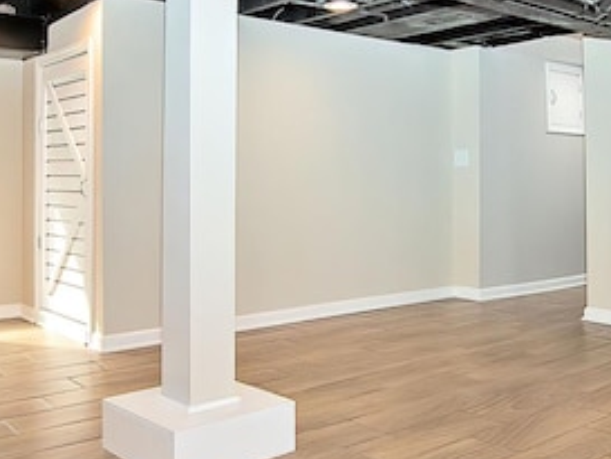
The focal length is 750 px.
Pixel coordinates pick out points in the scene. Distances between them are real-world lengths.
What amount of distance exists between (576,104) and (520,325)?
287 centimetres

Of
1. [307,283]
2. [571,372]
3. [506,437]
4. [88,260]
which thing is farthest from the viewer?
[307,283]

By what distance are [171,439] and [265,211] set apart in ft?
9.44

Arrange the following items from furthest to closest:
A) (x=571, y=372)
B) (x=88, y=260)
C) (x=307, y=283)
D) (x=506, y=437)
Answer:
(x=307, y=283) → (x=88, y=260) → (x=571, y=372) → (x=506, y=437)

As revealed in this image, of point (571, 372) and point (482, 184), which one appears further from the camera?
point (482, 184)

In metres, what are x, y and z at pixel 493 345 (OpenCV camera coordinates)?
(1.17, 0.72, 4.62)

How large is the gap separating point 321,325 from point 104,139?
1952 mm

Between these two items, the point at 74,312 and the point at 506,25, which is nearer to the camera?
the point at 74,312

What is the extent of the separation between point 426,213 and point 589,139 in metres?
1.47

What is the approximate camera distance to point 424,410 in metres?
3.35

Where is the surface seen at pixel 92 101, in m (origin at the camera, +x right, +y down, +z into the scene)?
(-1.28, -0.78, 4.56)

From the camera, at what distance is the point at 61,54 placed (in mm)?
4952

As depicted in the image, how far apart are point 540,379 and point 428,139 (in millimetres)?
2829

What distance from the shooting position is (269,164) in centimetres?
527

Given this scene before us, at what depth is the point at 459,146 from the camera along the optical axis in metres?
6.34

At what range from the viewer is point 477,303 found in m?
6.10

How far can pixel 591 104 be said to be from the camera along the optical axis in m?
5.32

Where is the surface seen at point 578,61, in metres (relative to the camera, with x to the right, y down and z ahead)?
(2.62, -1.61, 7.01)

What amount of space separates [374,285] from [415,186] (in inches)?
35.6

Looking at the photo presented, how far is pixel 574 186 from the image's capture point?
7028 millimetres

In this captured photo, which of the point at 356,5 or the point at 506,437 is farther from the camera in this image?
the point at 356,5

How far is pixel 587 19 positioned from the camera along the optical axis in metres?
4.09

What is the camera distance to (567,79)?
22.9ft
